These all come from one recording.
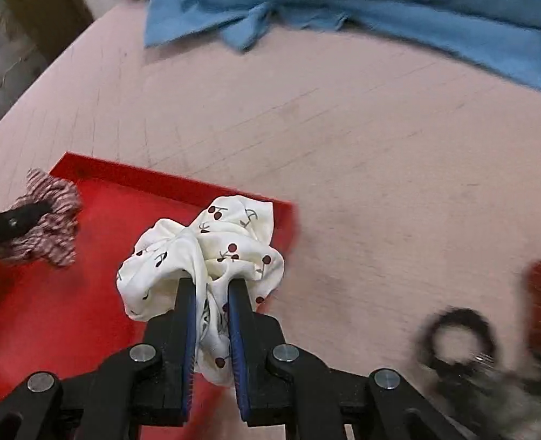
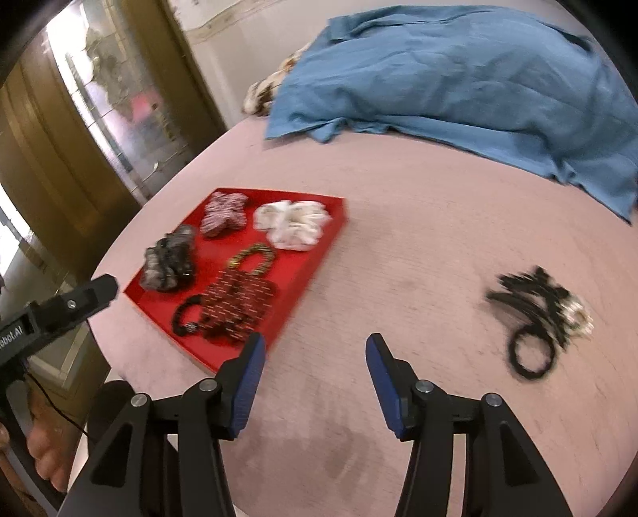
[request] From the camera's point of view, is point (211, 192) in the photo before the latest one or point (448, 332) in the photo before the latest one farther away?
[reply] Point (211, 192) in the photo before the latest one
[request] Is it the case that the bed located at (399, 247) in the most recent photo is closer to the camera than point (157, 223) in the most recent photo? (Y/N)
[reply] Y
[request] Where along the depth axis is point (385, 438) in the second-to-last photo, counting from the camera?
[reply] 0.055m
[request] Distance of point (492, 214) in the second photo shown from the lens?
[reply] 0.257m
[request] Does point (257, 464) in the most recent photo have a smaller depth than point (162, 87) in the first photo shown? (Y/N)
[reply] Y
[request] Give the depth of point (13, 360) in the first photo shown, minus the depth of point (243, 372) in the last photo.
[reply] 0.106m
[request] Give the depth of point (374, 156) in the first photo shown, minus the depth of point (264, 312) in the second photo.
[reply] 0.047m
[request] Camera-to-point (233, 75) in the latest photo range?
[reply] 0.838m
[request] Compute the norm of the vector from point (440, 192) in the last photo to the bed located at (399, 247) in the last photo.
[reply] 0.126m
